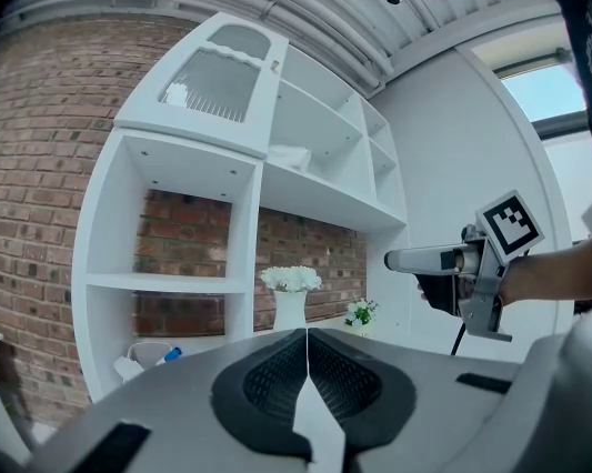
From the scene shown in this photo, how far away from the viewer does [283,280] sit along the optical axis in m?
0.347

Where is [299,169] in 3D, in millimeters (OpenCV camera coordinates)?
(7, -157, 380)

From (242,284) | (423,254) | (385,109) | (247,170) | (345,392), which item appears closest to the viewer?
(345,392)

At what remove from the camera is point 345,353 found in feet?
0.227

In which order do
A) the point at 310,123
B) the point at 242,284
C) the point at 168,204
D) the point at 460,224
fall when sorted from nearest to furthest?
the point at 242,284 < the point at 168,204 < the point at 310,123 < the point at 460,224

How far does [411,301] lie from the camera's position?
2.022 feet

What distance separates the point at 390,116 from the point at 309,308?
5.069 ft

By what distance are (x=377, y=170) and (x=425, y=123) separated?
24.69 inches

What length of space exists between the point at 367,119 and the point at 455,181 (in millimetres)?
618

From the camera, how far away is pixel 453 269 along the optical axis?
0.136m

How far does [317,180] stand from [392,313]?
69.8 cm

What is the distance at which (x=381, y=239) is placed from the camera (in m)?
0.794

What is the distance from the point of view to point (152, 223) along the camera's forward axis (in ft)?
1.426

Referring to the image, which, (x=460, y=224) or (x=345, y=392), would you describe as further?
(x=460, y=224)

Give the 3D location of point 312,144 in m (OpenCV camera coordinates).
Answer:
(0.069, -0.398, 0.682)

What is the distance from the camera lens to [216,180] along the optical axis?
0.372 m

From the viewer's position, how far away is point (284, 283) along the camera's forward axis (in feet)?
1.112

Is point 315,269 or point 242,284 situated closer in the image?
point 242,284

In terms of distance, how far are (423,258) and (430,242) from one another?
0.918 m

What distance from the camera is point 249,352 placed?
0.073 m

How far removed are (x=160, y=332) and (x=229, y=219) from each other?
0.434m

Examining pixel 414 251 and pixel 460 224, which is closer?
pixel 414 251

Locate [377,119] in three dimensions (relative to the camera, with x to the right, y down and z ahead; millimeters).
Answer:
(442, -666, 784)
